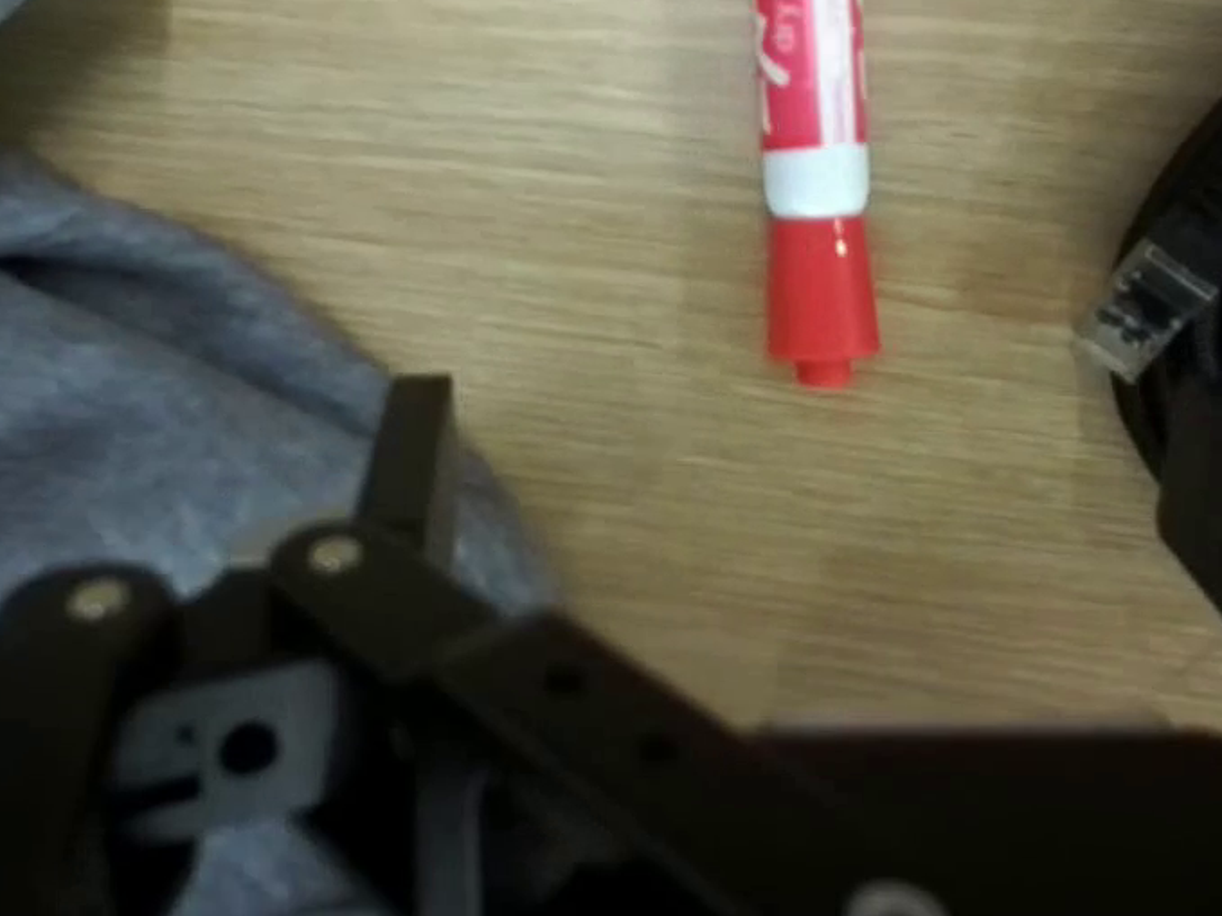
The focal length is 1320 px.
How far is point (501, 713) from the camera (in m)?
0.088
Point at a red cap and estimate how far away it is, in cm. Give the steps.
Pixel: (823, 278)
Opposite edges: (769, 303), (873, 303)
Size in pixels = 873 - 769 = 104 px
Physical size ~ 1.7 cm
Distance from the camera = focal length * physical size / size in pixels = 1320 * 1.7 / 104 = 21.6 cm
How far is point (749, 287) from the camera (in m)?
0.227
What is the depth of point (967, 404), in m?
0.223
